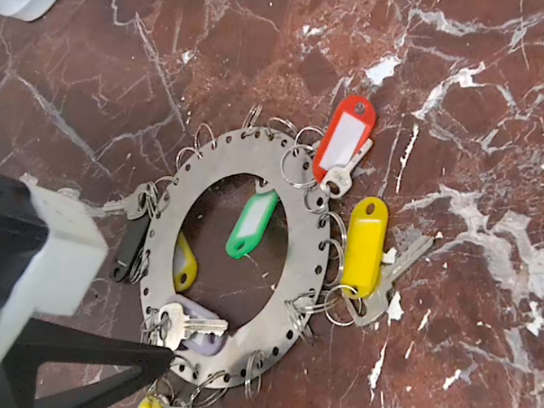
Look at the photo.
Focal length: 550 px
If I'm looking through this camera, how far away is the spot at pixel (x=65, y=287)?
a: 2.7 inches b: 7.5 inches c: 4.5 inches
b
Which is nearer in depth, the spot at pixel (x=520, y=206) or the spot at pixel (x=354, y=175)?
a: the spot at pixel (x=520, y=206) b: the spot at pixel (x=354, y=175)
a
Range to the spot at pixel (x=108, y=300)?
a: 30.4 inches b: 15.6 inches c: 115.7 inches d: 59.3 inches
b
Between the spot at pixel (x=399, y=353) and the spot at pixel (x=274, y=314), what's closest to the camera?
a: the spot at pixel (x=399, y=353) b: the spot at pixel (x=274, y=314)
a
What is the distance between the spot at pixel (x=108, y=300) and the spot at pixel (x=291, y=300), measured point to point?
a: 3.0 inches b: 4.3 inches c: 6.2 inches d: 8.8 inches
c
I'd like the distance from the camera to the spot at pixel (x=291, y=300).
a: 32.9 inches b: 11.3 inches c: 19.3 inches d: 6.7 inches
b
